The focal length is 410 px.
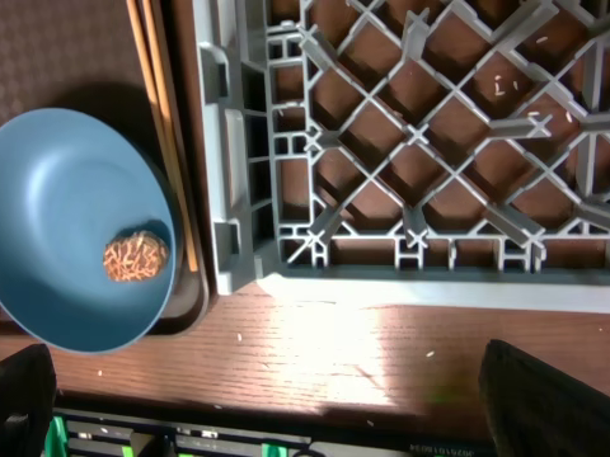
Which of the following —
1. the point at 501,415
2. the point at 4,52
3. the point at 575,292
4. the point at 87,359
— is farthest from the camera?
the point at 87,359

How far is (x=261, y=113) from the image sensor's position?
287mm

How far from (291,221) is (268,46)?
0.127 metres

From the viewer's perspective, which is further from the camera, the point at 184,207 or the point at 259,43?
the point at 184,207

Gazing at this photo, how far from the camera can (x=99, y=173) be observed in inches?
13.56

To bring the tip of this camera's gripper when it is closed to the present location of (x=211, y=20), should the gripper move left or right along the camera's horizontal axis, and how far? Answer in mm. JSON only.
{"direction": "left", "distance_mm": 41}

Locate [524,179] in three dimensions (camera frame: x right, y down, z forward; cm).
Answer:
(14.4, -3.2, 28.5)

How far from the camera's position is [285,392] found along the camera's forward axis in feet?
1.189

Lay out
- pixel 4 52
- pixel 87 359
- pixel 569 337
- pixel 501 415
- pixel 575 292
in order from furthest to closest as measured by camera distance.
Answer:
pixel 87 359
pixel 4 52
pixel 569 337
pixel 575 292
pixel 501 415

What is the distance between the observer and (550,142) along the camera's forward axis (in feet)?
0.900

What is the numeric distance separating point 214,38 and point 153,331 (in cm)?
26.2

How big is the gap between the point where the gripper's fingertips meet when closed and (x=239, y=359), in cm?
28.7

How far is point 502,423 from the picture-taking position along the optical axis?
78 mm

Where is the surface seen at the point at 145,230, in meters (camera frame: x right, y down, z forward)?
(-0.138, 0.002, 0.346)

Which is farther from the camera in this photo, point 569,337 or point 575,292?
point 569,337

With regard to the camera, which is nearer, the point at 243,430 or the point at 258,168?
the point at 258,168

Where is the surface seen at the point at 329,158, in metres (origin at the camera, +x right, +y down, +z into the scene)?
(0.018, -0.052, 0.308)

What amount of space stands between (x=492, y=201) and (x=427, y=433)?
0.194m

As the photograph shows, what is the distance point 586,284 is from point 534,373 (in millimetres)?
237

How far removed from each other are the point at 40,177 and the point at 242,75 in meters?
0.223

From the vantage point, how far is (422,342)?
1.077 feet

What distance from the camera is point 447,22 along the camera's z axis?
0.903ft

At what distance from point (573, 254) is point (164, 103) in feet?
1.025

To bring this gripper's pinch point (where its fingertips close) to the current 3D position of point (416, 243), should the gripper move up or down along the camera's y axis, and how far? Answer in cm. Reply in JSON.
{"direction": "up", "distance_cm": 2.4}

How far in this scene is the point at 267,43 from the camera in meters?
0.285

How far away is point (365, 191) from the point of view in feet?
1.008

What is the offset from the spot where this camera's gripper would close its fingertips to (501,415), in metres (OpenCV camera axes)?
(0.044, 0.000, -0.017)
